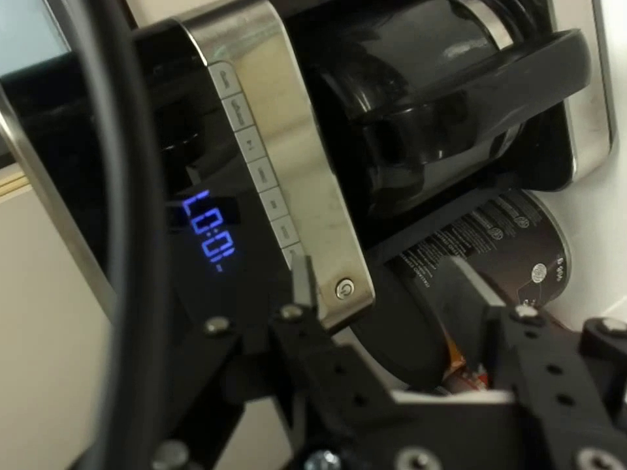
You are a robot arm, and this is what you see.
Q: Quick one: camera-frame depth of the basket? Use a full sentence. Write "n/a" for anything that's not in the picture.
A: n/a
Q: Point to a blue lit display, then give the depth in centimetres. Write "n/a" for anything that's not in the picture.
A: (209,230), 23.7 cm
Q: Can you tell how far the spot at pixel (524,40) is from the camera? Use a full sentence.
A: The spot at pixel (524,40) sits 30.2 cm from the camera.
